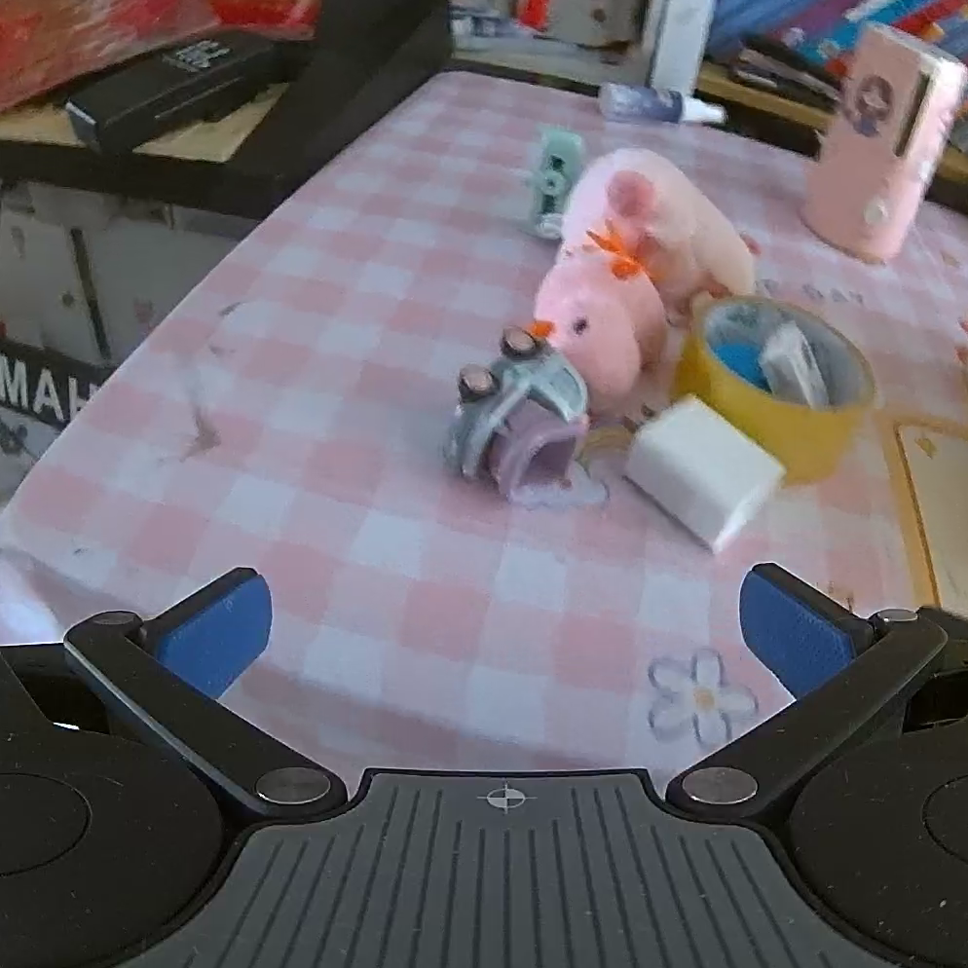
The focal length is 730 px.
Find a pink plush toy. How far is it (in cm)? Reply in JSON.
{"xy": [639, 198], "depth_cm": 33.8}
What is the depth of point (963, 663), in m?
0.080
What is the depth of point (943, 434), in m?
0.351
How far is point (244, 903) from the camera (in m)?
0.044
